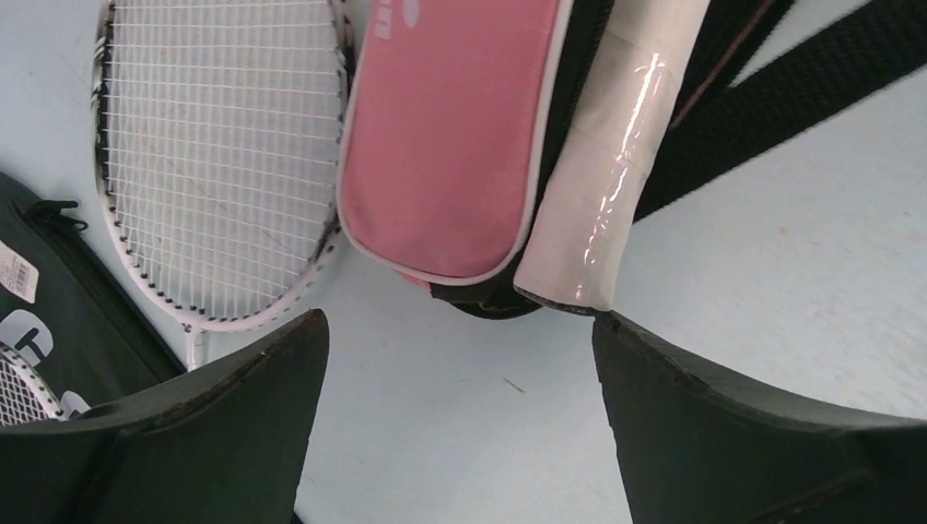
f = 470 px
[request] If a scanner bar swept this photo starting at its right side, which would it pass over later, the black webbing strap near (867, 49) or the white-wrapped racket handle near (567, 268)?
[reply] the white-wrapped racket handle
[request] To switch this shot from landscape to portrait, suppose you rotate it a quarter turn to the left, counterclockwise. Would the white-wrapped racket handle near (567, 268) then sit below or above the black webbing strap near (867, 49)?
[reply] below
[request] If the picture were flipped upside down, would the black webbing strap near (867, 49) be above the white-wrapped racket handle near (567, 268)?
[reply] no
